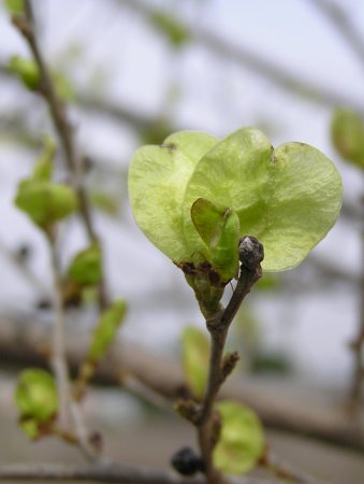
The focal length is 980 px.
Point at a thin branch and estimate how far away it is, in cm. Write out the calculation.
Location: (61, 366)
Endpoints: (48, 237), (85, 456)
Size in the image = sqrt((85 - 48)**2 + (456 - 237)**2) = 222 px
Physical size ~ 4.3 cm
Distance = focal length * physical size / size in the image = 980 * 4.3 / 222 = 19.0 cm
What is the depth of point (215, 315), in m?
0.13
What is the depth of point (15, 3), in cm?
23.3
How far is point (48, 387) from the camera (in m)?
0.18
